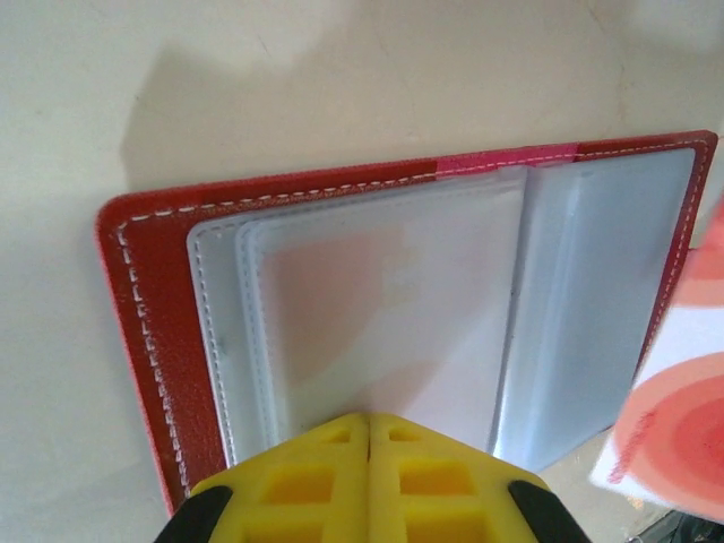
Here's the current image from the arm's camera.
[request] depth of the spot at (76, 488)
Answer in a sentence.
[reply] The spot at (76, 488) is at a depth of 7.7 cm.
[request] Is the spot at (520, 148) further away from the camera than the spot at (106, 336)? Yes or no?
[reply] yes
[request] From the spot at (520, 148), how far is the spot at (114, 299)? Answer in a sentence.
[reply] The straight-line distance between the spot at (520, 148) and the spot at (114, 299) is 8.5 cm.
